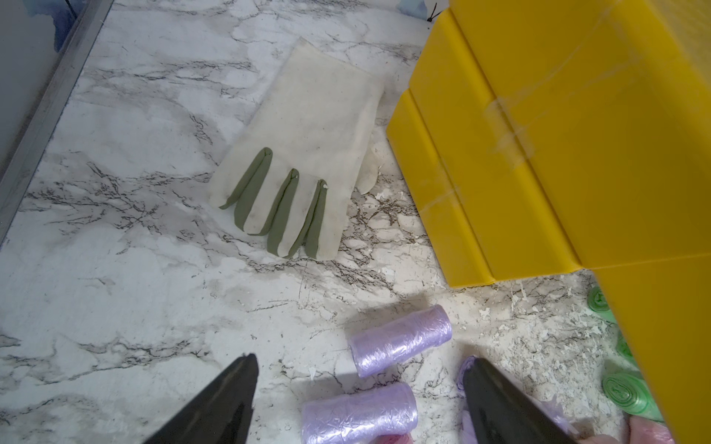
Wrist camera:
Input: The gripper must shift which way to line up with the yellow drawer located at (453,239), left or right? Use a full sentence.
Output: Horizontally, the yellow drawer located at (453,239) is offset from the gripper to the right.
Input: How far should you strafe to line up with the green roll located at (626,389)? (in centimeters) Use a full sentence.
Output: The lateral move that lines the hand up with the green roll located at (626,389) is 29.5 centimeters to the right.
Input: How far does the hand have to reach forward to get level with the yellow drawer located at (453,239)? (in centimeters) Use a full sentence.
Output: Ignoring sideways offset, the yellow drawer located at (453,239) is ahead of the fingertips along the gripper's pointing direction by 15.7 centimeters.
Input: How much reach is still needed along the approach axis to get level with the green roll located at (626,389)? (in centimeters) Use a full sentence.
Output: The axial distance from the jaws to the green roll located at (626,389) is 10.6 centimeters.
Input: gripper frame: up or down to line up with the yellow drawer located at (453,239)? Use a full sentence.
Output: To aim directly at the yellow drawer located at (453,239), the end effector must shift, in its own frame, down.
